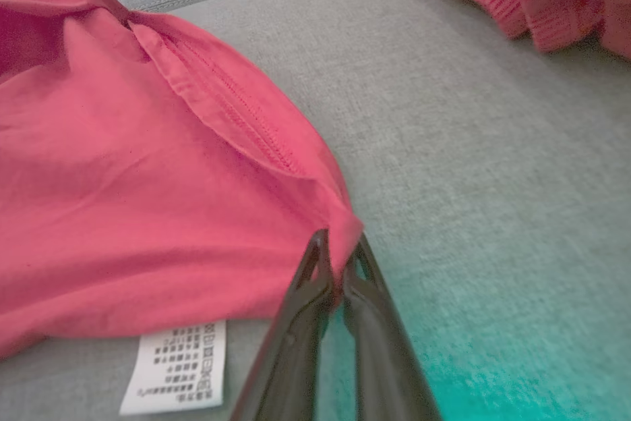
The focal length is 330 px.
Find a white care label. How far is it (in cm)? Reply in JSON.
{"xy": [177, 368], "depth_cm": 8.9}
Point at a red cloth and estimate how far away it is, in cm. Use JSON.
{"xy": [103, 193], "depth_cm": 12.2}
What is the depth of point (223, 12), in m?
0.232
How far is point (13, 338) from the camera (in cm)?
9.8
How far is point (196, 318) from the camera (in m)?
0.096
